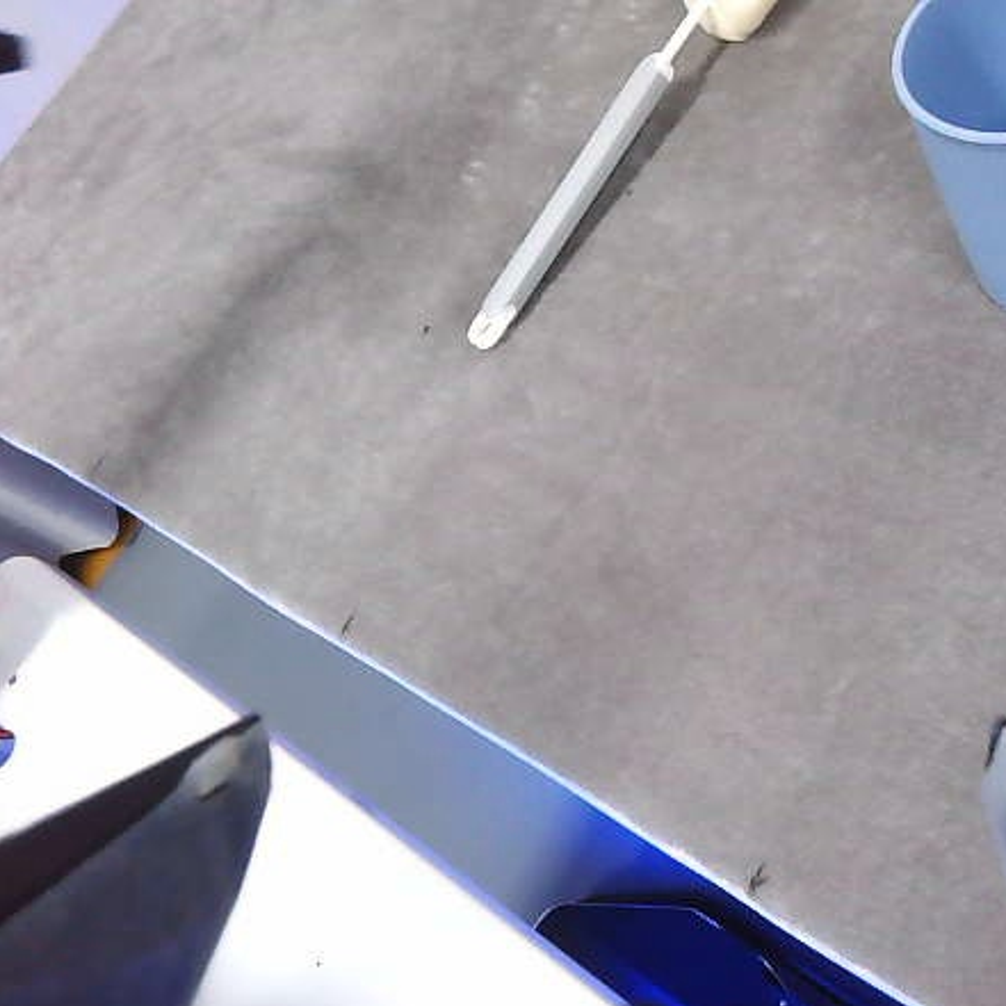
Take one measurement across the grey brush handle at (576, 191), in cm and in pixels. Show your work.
True size ≈ 16.4 cm
Edge pixels: (476, 344), (664, 58)
Size in pixels = √((664 - 476)² + (344 - 58)²) = 342 px
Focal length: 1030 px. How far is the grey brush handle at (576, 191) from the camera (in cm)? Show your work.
Depth = focal length × true size / size in pixels = 1030 × 16.4 / 342 = 49.4 cm
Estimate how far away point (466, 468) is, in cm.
46.8
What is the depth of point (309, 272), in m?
0.571
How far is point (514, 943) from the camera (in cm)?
37.0
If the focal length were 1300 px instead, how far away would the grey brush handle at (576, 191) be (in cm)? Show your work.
Depth = focal length × true size / size in pixels = 1300 × 16.4 / 342 = 62.3 cm
